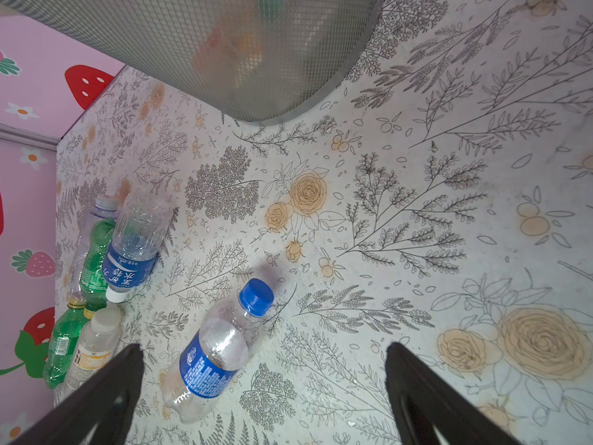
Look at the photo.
**Advance the TCP 10 centimeters along its approach direction: would it remain short of the green bottle at x=94, y=284?**
Yes

**Determine the left-right offset of the blue-capped bottle at x=222, y=346 from the fingertips. (Unit: centimetres)**
Left by 3.6 centimeters

**Let me know the depth of the blue-capped bottle at x=222, y=346. (Unit: centimetres)**
22.8 centimeters

